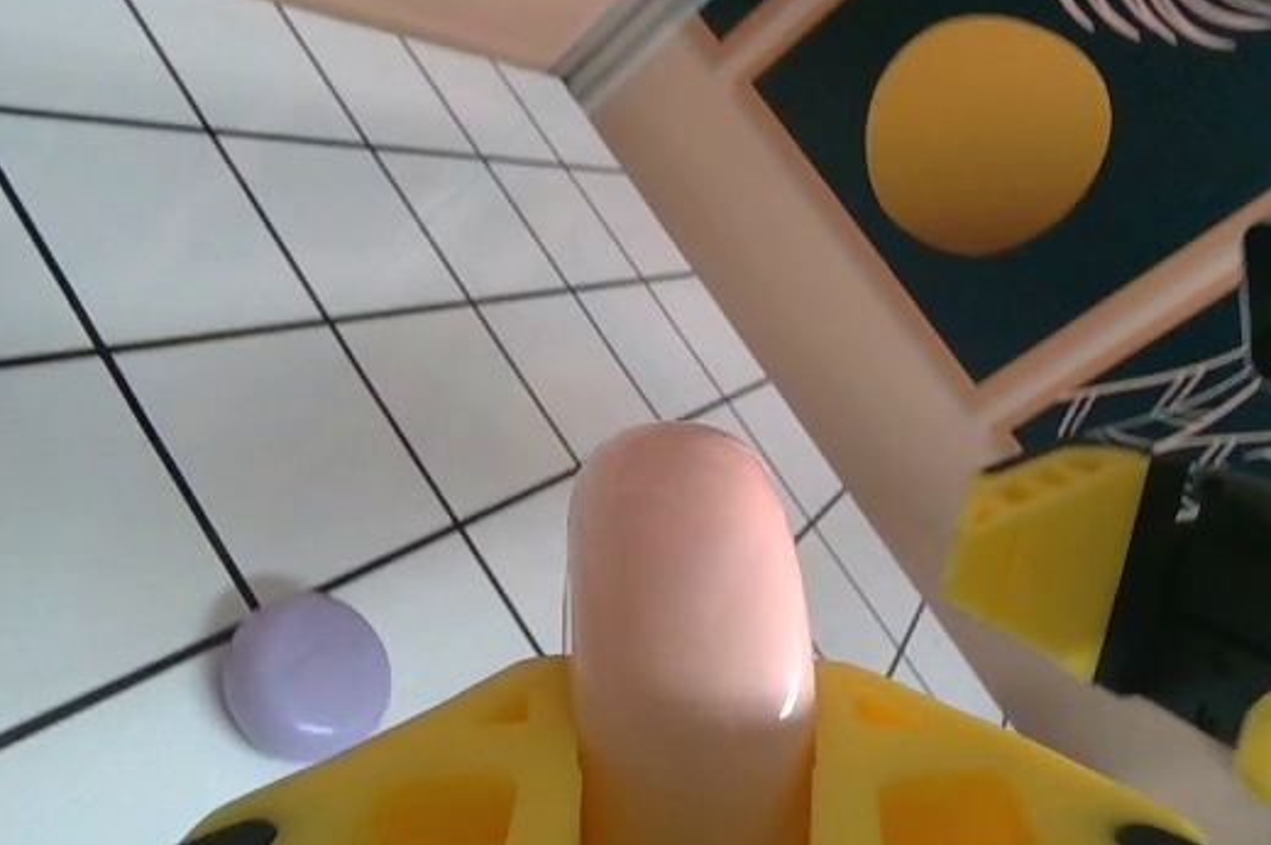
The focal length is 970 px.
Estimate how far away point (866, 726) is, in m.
0.077
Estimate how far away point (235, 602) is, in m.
0.290
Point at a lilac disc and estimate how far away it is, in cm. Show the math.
Position in the image: (306, 665)
Edge pixels: (230, 715), (381, 639)
Apparent size = √((381 − 230)² + (715 − 639)²) = 169 px
Actual size ≈ 4.7 cm
Distance = focal length × actual size / apparent size = 970 × 4.7 / 169 = 27.0 cm
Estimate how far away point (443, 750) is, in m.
0.074
